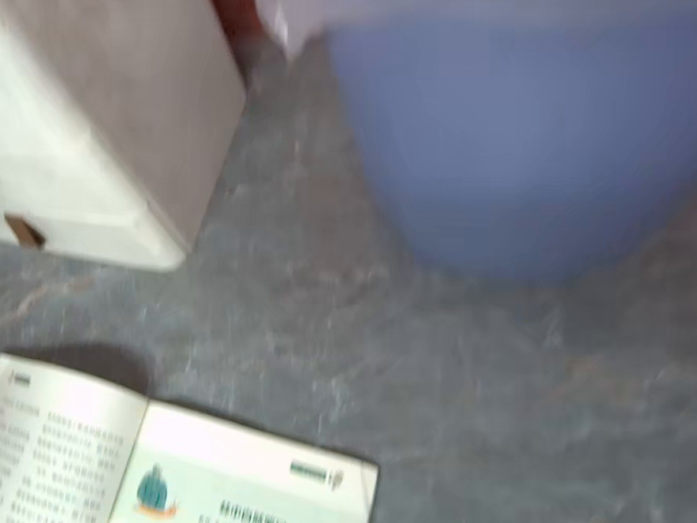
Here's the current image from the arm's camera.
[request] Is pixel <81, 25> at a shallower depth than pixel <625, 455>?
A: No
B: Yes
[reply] B
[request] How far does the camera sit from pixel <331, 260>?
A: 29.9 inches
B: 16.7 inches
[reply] B
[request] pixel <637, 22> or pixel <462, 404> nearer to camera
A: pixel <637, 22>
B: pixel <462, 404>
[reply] A
